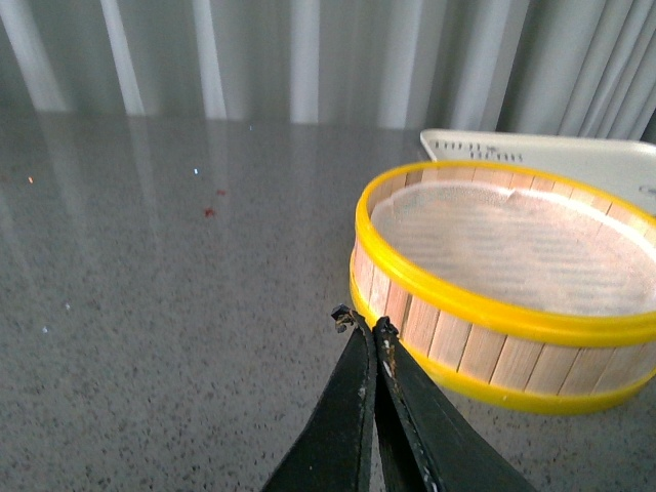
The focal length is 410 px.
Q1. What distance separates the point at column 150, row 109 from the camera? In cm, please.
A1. 68.6cm.

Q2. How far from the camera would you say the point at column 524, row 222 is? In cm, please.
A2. 35.6cm.

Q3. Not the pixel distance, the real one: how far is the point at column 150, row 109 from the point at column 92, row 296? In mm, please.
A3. 497mm.

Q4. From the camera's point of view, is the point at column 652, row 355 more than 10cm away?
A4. Yep.

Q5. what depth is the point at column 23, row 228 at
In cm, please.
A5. 36.9cm.

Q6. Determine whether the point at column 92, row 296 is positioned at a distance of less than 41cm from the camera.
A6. Yep.

